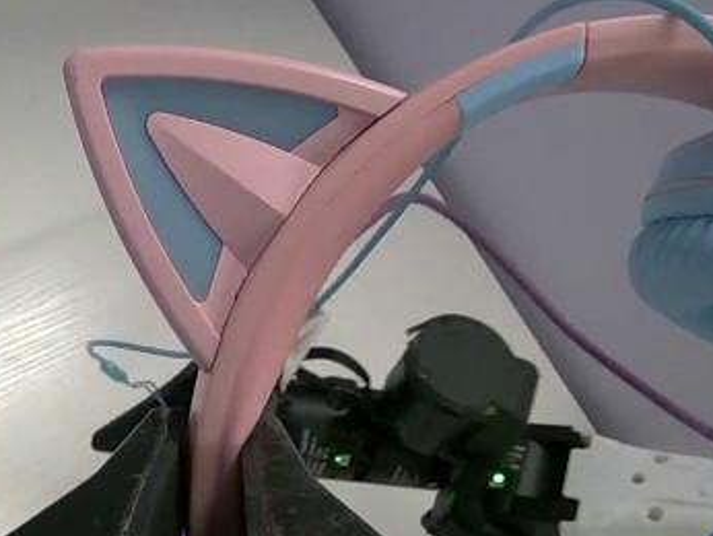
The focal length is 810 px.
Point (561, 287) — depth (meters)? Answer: 0.863 meters.
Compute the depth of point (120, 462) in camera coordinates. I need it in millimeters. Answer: 108 millimeters.
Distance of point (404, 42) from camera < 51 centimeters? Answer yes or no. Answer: No.
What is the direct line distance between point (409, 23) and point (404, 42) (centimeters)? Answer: 1.9 centimeters.
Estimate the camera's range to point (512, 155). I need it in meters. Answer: 0.853 meters.
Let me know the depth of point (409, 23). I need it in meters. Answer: 0.877 meters.
